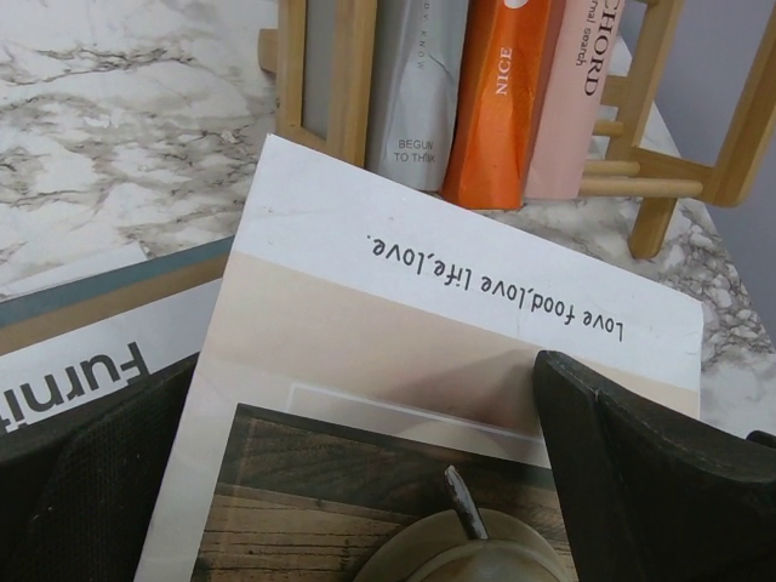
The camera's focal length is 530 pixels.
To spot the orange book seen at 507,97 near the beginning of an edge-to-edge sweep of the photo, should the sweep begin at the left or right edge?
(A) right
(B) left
A
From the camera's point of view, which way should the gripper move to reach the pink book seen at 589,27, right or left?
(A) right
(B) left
A
